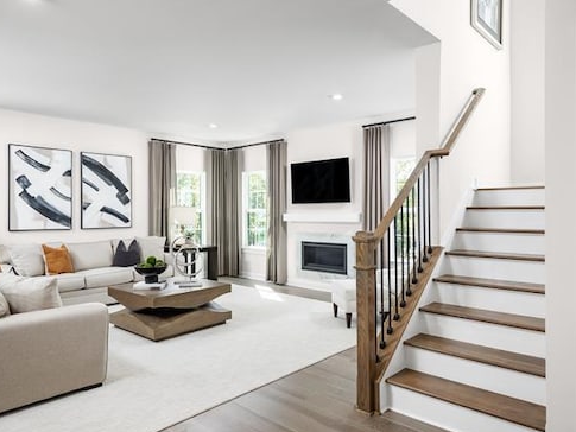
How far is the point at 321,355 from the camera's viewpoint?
3.66m

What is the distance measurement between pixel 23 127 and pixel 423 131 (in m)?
5.17

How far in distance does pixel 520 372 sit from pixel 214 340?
271cm

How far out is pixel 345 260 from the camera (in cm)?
644

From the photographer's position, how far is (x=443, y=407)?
241 cm

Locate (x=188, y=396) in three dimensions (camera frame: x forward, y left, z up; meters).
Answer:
(2.86, 0.69, -1.25)

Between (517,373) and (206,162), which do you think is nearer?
(517,373)

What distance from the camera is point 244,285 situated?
714 cm

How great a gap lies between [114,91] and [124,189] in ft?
7.45

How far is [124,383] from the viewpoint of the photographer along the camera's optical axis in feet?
10.1

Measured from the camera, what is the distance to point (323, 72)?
4095 millimetres

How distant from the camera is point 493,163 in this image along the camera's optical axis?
14.3ft

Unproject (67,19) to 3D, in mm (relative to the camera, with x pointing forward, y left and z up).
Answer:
(2900, 1557, 1386)

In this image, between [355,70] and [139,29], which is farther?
[355,70]

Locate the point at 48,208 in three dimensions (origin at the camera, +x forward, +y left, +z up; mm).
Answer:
(5751, 3345, 109)

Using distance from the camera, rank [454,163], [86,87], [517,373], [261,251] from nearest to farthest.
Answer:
[517,373], [454,163], [86,87], [261,251]

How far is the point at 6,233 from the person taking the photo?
5.41 m

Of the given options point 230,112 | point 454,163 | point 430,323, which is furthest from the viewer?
point 230,112

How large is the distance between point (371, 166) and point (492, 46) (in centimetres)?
213

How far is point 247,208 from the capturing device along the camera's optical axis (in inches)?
322

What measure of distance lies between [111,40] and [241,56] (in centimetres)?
107

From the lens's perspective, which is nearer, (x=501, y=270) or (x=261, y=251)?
(x=501, y=270)

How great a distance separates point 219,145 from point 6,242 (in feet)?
13.3
